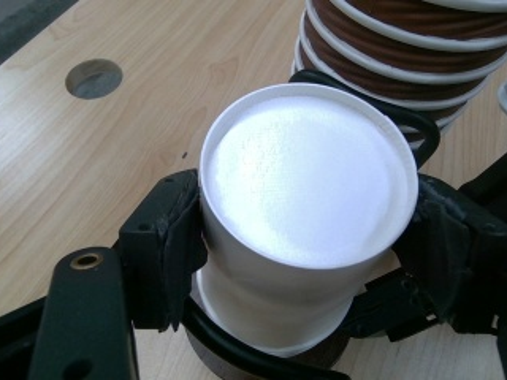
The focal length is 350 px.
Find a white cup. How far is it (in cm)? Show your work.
Position in the image: (308, 170)
Edges: (201, 152), (372, 269)
Apparent span = sqrt((372 - 201)^2 + (269 - 152)^2) = 207 px
True span ≈ 5.1 cm
Depth = focal length * true span / apparent span = 350 * 5.1 / 207 = 8.6 cm
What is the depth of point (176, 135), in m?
0.28
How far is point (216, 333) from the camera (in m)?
0.08
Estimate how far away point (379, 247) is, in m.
0.08
